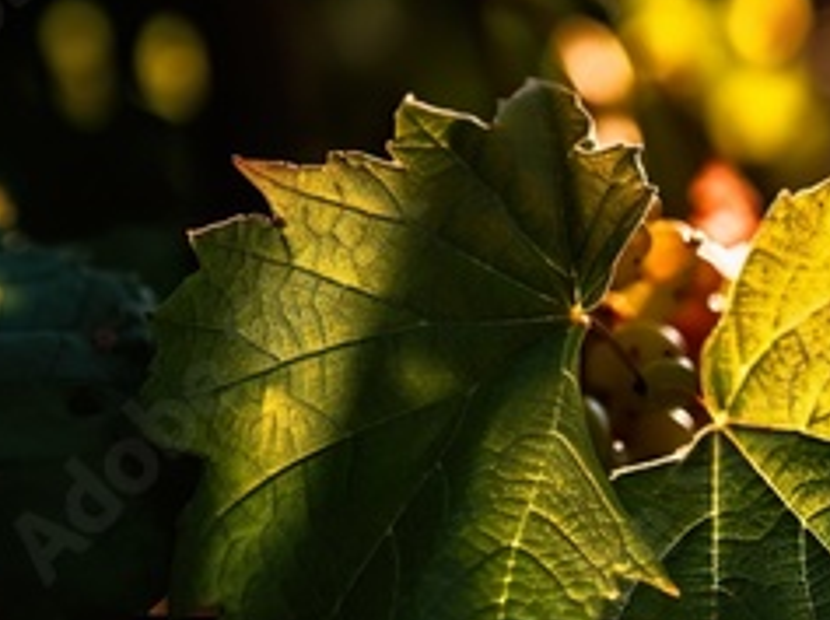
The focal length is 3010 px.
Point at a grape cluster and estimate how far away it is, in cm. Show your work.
Pixel: (653, 345)
Endpoints: (628, 464), (677, 222)
Apparent span = √((677 − 628)² + (464 − 222)²) = 247 px
Real span ≈ 4.6 cm
Distance = focal length × real span ÷ apparent span = 3010 × 4.6 ÷ 247 = 56.1 cm
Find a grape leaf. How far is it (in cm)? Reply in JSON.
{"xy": [400, 439], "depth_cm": 51.4}
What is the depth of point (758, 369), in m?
0.536
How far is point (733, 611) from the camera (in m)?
0.510
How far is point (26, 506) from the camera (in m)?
0.509
